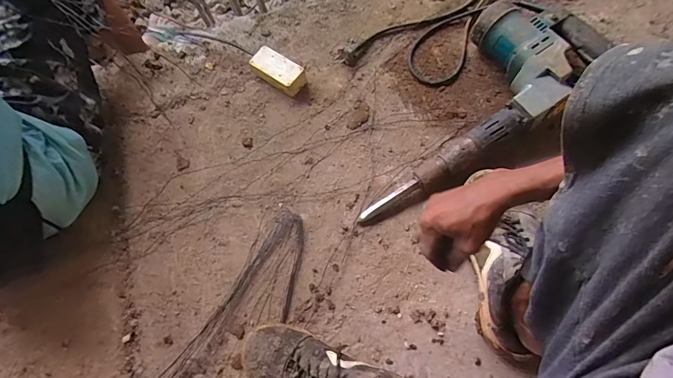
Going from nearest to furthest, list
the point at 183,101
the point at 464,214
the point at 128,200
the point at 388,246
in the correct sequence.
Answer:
the point at 464,214 < the point at 388,246 < the point at 128,200 < the point at 183,101

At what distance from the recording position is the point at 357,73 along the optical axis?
751 mm

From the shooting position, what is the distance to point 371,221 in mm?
651

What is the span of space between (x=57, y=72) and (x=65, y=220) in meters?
0.245

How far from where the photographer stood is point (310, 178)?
0.687m

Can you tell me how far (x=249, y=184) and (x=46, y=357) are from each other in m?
0.427

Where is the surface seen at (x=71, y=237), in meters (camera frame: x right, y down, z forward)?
(-0.470, 0.086, 0.662)

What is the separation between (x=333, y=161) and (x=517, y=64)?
1.191 feet

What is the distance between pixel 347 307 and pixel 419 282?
0.126 m

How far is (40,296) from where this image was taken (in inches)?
24.94

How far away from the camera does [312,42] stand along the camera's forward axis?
2.591 feet

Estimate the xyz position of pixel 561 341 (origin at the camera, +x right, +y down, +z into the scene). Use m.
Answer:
(0.217, 0.147, 0.359)

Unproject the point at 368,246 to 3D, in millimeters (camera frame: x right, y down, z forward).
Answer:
(55, 97, 634)

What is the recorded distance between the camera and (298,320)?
1.964ft

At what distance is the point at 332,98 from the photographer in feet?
2.432

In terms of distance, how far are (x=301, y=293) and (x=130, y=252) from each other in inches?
12.45

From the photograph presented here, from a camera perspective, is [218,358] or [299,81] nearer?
[218,358]

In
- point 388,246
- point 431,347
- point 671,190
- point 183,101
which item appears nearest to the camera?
point 671,190

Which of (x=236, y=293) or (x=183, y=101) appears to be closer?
(x=236, y=293)

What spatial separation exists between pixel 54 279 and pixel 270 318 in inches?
15.12

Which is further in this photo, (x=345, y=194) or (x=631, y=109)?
(x=345, y=194)

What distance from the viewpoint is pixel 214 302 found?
62.0 centimetres

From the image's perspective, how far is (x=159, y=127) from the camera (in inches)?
29.53
